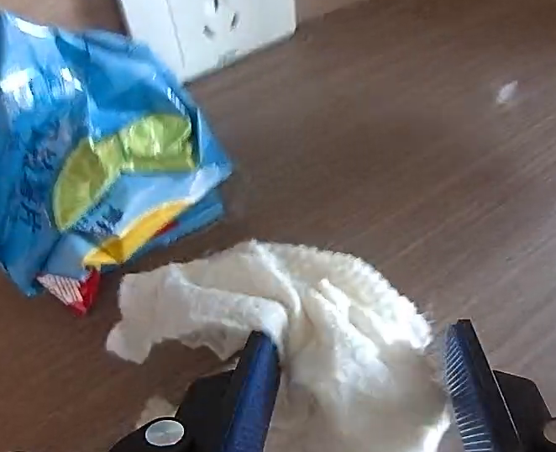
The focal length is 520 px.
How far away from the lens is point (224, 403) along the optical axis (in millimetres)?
88

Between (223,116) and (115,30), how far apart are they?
0.213ft

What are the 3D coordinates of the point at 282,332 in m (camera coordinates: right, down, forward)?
(0.001, 0.024, 0.114)

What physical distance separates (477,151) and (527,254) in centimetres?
5.1

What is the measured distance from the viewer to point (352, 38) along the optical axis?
9.97 inches

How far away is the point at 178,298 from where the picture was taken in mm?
128

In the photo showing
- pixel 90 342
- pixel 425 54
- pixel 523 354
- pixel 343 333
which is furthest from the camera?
pixel 425 54

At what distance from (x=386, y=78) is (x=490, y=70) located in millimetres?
51

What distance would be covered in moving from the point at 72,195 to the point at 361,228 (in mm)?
97

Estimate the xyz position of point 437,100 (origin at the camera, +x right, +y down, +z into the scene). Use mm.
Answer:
(70, -56, 216)

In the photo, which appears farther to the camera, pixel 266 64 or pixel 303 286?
pixel 266 64

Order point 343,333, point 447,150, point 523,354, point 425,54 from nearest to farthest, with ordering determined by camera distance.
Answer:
point 343,333 < point 523,354 < point 447,150 < point 425,54

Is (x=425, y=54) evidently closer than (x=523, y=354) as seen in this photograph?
No

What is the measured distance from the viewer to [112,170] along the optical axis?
0.148 m

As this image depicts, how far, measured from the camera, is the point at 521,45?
0.236 metres

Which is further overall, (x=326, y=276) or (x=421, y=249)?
(x=421, y=249)

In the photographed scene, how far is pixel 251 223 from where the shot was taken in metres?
0.187

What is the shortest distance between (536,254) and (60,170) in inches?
6.21

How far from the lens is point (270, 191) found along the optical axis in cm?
19.6

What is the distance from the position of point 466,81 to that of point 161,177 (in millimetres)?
147

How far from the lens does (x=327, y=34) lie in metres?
0.258

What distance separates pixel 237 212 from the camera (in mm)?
191

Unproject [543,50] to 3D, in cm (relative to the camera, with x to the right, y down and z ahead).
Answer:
(13.6, -9.2, 23.2)
